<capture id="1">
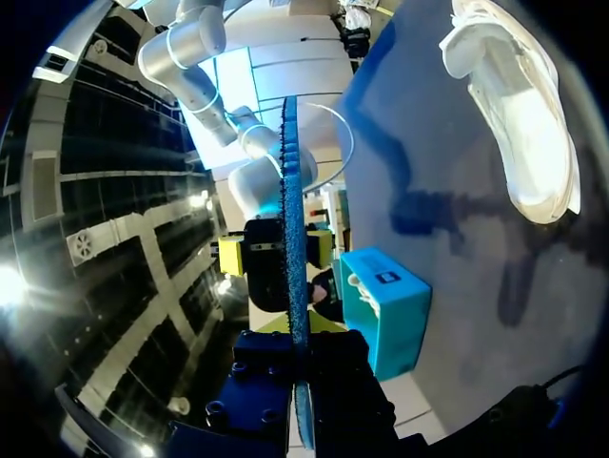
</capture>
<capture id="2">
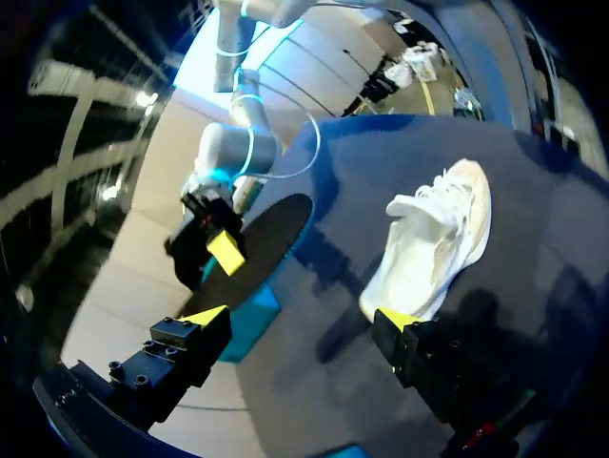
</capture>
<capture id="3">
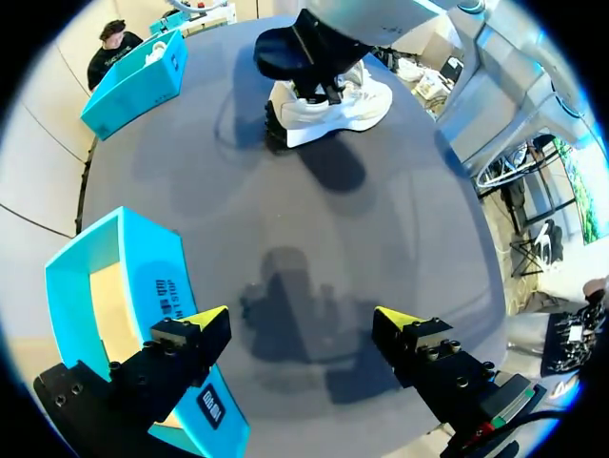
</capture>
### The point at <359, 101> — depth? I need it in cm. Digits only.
29.7

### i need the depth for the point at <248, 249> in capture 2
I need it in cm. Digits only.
19.1

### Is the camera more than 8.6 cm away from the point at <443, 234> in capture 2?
yep

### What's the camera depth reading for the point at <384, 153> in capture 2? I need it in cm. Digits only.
45.5

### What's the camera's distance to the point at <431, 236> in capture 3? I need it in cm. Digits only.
31.9

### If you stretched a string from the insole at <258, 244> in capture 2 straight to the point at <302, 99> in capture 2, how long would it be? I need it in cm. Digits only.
226.5

